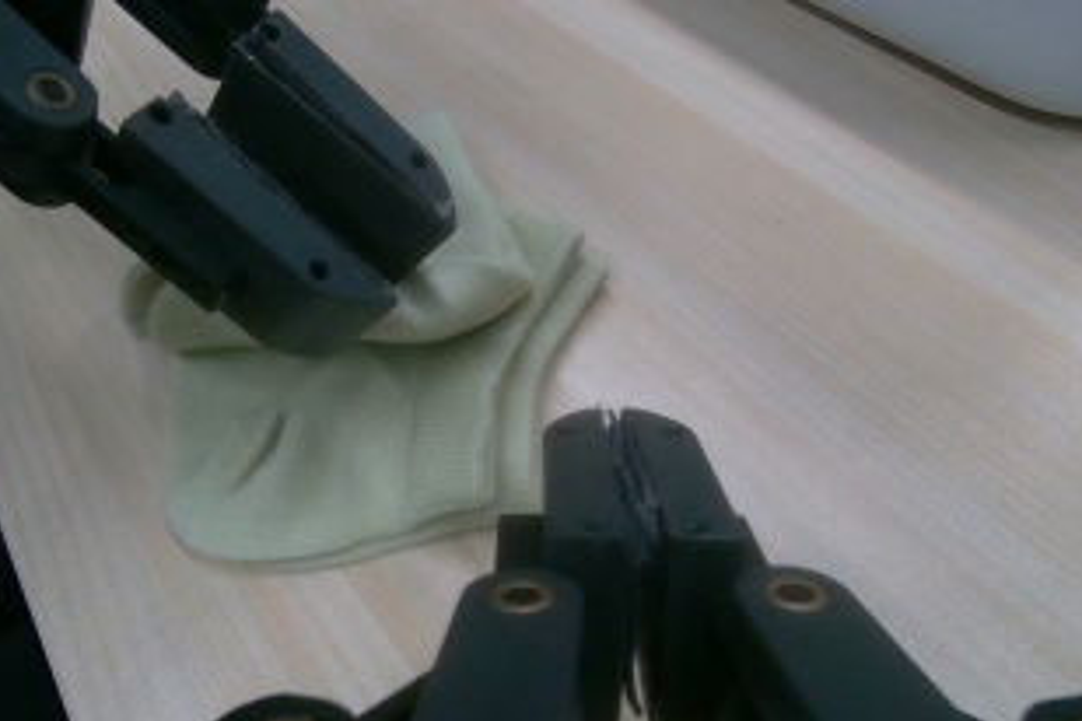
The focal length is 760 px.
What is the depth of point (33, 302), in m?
0.193
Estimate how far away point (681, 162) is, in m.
0.194
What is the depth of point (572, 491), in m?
0.077
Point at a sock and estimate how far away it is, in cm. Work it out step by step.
Pixel: (362, 435)
Edges: (160, 401), (602, 279)
Apparent span = sqrt((602 - 160)^2 + (401 - 279)^2) = 459 px
True span ≈ 10.3 cm
Depth = focal length * true span / apparent span = 760 * 10.3 / 459 = 17.1 cm
